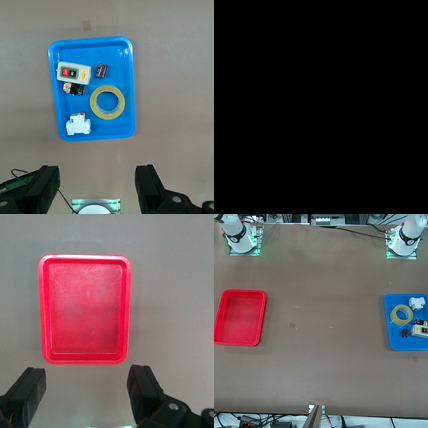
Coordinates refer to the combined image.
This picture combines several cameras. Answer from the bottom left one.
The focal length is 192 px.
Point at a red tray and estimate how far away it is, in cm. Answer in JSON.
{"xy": [84, 309], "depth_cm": 59.3}
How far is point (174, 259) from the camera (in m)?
0.575
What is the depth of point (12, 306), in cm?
58.6
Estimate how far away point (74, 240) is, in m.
0.555
